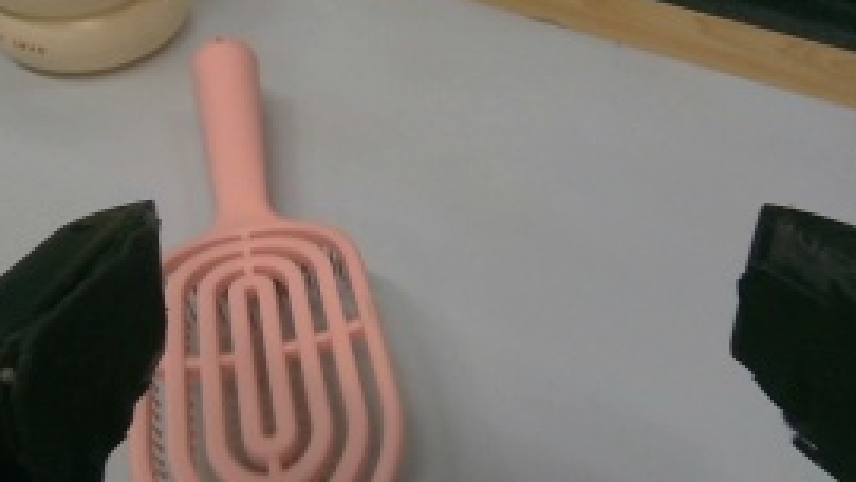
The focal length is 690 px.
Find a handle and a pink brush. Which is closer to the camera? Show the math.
Handle: at (223, 61), depth ≈ 29.9 cm
Pink brush: at (264, 445), depth ≈ 18.3 cm
Depths: 18.3 < 29.9
Answer: pink brush
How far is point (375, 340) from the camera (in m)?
0.197
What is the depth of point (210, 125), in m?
0.280
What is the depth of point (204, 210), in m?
0.286
